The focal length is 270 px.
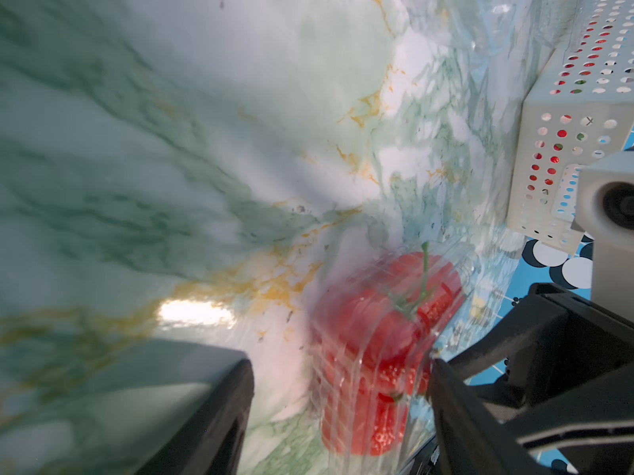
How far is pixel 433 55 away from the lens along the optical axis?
0.119 meters

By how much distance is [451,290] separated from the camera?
133 millimetres

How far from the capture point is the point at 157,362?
0.079 meters

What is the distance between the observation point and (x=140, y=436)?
84 mm

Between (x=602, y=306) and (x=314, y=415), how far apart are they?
0.162m

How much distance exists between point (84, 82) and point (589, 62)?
1.198 ft

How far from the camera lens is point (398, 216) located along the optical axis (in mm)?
146

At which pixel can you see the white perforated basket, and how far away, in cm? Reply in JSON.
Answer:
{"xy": [560, 123], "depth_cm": 23.0}

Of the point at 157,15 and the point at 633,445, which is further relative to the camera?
the point at 633,445

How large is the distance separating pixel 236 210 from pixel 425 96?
107 mm

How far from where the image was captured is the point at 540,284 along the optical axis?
6.24 inches

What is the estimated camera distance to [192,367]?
87 millimetres

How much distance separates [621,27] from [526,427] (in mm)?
365

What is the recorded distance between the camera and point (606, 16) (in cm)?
24.8

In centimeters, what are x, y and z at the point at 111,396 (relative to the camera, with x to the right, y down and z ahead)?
(-5.2, 3.8, 7.4)

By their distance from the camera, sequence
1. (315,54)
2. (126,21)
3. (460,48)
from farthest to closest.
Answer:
(460,48) > (315,54) > (126,21)

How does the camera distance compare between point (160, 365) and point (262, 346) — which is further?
point (262, 346)

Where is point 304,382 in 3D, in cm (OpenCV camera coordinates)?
(-0.5, 6.5, 13.3)
